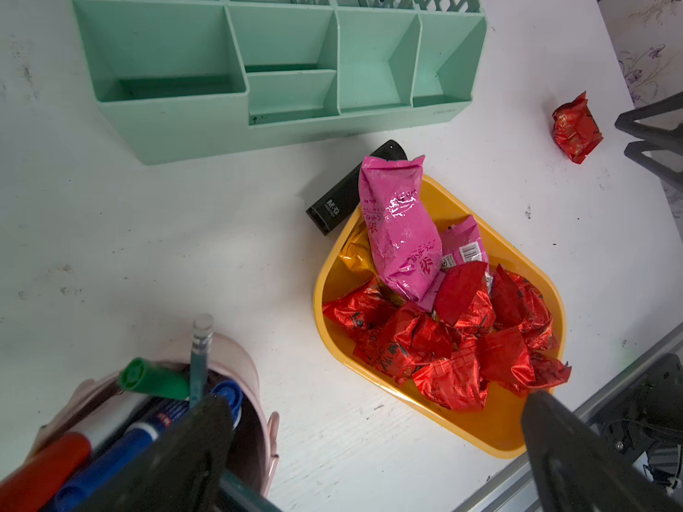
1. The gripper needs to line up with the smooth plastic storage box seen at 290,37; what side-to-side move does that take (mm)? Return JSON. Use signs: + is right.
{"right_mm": -74}
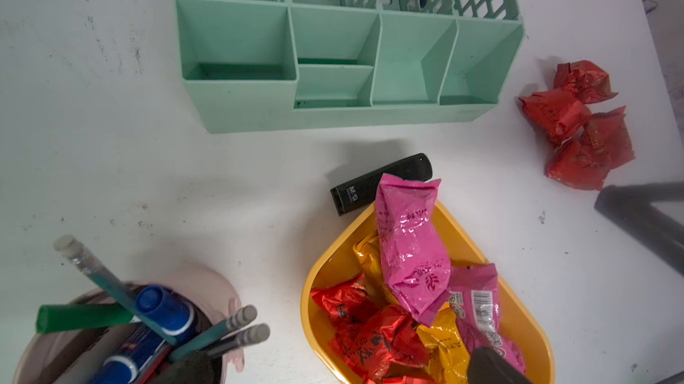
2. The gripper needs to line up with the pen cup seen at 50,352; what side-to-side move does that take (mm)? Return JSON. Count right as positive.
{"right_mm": -156}
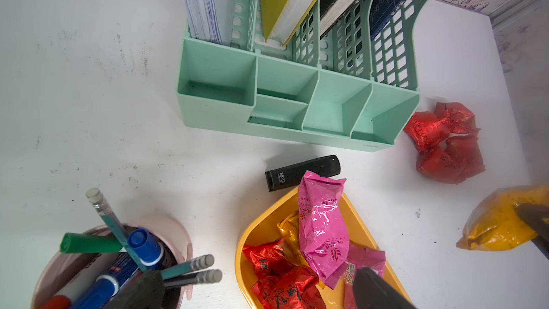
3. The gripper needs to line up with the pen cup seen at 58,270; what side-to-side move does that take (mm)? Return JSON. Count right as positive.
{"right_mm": -149}
